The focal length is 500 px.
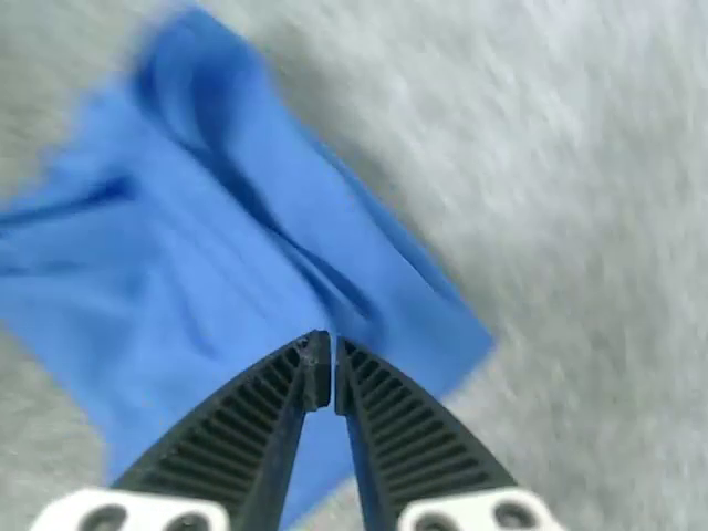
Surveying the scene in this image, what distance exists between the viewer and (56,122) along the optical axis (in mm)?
182

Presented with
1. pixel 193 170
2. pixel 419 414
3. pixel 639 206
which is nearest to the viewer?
pixel 419 414

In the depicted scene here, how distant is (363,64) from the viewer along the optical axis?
0.621 feet

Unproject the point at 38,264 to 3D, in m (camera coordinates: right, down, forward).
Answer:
(-0.123, 0.000, 0.188)

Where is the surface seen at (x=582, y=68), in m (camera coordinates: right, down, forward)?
(0.086, -0.078, 0.197)

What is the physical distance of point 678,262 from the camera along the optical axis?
0.703 feet

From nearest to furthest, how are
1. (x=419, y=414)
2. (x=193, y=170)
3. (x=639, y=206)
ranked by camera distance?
(x=419, y=414) < (x=193, y=170) < (x=639, y=206)

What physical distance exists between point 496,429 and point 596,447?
0.158 feet

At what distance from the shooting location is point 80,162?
18.5 centimetres

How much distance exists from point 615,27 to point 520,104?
0.155 ft

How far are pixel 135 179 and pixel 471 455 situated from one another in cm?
15.7

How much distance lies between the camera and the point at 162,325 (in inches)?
7.78

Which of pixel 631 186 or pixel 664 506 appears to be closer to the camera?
pixel 631 186

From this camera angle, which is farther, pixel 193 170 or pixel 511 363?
pixel 511 363

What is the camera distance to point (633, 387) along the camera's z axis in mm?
222

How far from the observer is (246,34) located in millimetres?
183

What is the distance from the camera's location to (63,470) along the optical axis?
20.4 centimetres

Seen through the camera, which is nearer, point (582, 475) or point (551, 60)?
point (551, 60)

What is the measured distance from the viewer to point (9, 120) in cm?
18.1

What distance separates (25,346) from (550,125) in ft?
0.73

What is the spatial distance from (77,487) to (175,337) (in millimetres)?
77

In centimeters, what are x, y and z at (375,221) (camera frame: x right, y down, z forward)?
(0.4, -1.7, 19.6)

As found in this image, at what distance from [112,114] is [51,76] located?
0.079 ft
